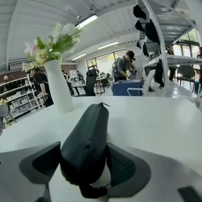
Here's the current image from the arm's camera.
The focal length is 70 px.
(1) Can you estimate how far pixel (53, 59) is from pixel (38, 119)? In metres, please. A rough figure will do. Answer in a sentence.
Solution: The actual distance between pixel (38, 119) and pixel (53, 59) is close to 0.3 m.
(2) Can you estimate how far pixel (20, 92) is from pixel (26, 102)? In metres, please. A rough figure will do. Answer in a sentence.
Solution: The actual distance between pixel (26, 102) and pixel (20, 92) is close to 0.6 m.
(3) Can you estimate how far pixel (29, 106) is from pixel (94, 42)? In metres, please. A rough figure will do. Answer in a sentence.
Solution: The actual distance between pixel (94, 42) and pixel (29, 106) is close to 5.0 m.
(4) how far away is pixel (26, 102) from the camera in this shot
In metres, please. A rough figure will do. Answer in a sentence.
Solution: The depth of pixel (26, 102) is 2.4 m.
